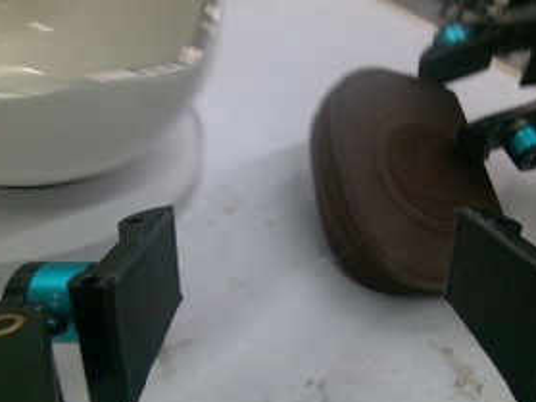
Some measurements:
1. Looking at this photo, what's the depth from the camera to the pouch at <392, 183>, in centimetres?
18.2 centimetres
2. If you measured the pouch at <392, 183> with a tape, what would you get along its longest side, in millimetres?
109 millimetres
